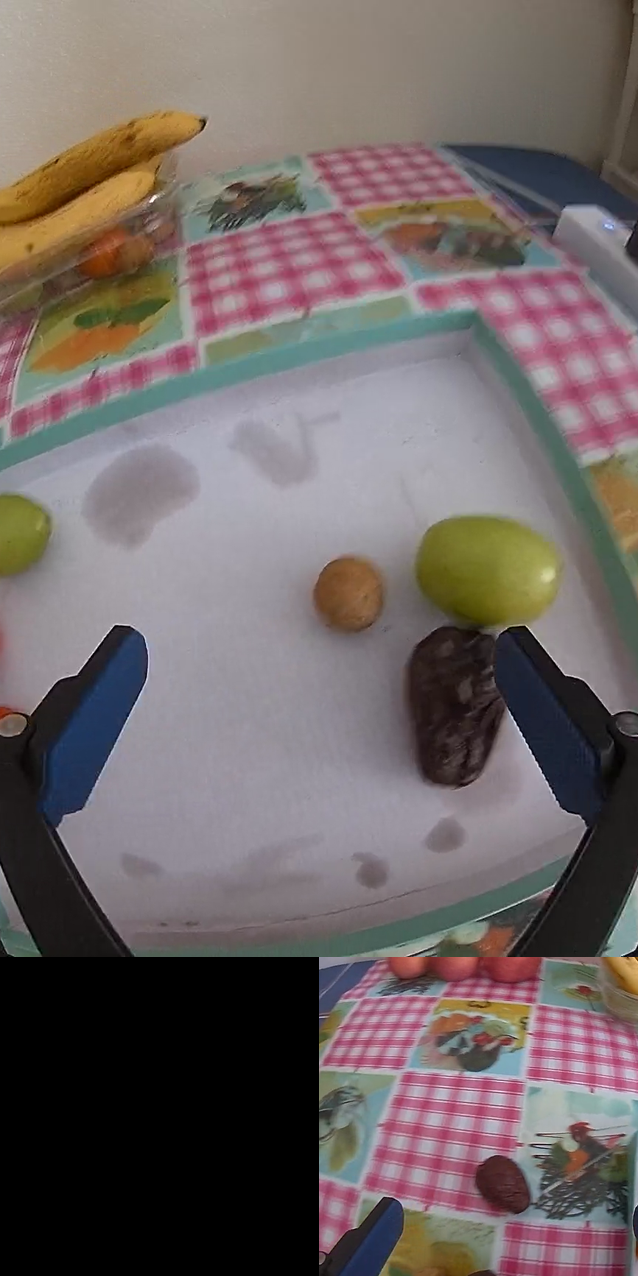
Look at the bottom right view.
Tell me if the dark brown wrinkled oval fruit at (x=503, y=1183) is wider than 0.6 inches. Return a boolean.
true
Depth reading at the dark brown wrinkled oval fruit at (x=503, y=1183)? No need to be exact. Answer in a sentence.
Relative to the camera, the dark brown wrinkled oval fruit at (x=503, y=1183) sits at a depth of 7 inches.
